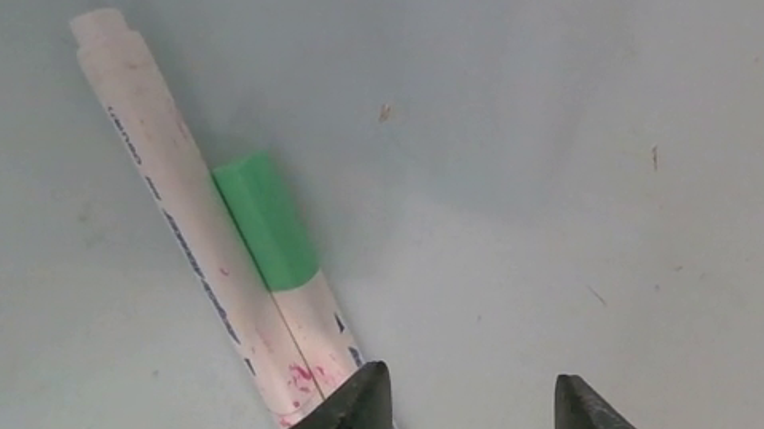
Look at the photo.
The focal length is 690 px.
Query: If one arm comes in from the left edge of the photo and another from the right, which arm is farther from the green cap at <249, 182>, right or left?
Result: right
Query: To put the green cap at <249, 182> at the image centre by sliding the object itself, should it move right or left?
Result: right
